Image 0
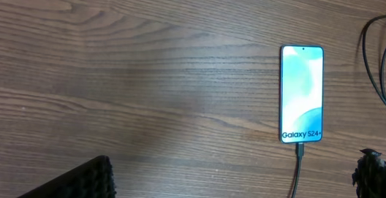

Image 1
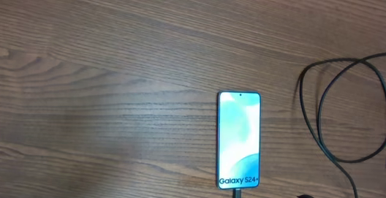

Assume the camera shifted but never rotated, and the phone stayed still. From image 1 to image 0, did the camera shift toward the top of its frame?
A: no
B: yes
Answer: A
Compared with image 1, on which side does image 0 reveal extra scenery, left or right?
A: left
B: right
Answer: A
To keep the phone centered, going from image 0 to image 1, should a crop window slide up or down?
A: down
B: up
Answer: A
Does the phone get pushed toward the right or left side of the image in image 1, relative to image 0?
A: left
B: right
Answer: A
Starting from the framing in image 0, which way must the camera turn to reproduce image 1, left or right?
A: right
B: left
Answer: A
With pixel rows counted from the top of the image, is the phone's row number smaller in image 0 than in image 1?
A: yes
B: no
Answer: A
